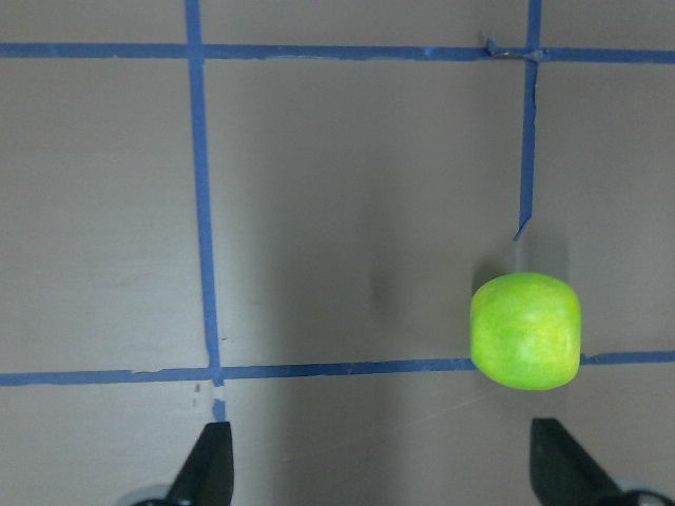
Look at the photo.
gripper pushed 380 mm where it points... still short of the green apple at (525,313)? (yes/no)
No.
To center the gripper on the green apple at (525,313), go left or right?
Right.
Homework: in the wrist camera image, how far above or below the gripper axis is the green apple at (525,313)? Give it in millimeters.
Up by 1 mm.
